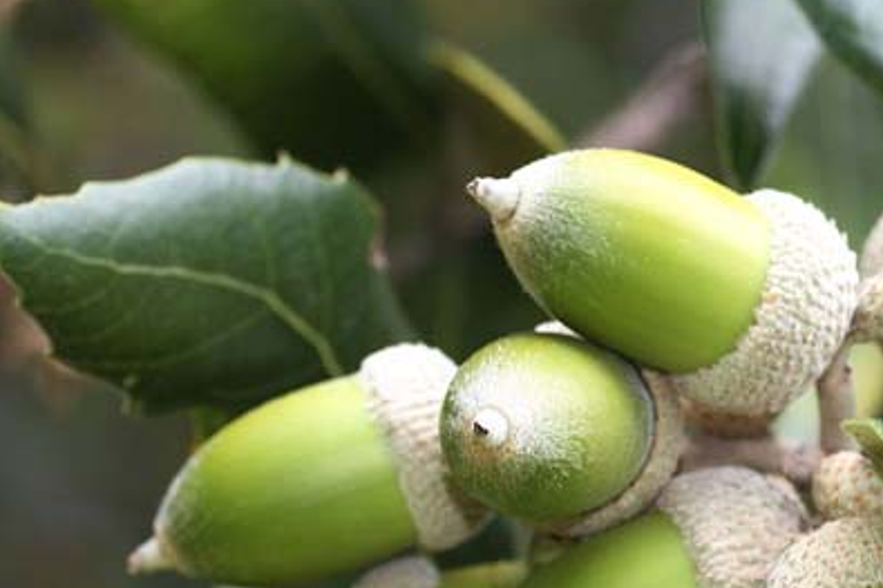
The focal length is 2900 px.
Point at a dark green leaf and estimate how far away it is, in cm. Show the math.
Location: (202, 280)
Endpoints: (1, 267), (390, 294)
Size in the image = sqrt((390 - 1)**2 + (294 - 267)**2) = 390 px
Physical size ~ 2.8 cm
Distance = focal length * physical size / size in the image = 2900 * 2.8 / 390 = 20.8 cm
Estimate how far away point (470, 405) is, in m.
0.183
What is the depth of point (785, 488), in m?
0.198
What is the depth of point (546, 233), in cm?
18.5
